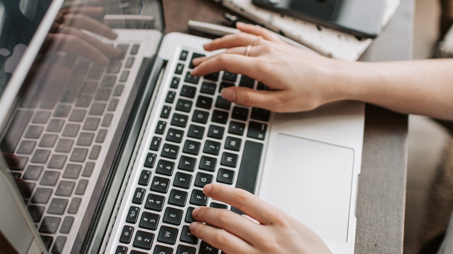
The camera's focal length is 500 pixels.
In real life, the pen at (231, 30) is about 13.5 centimetres long.
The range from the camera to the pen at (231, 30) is 51.1 centimetres.
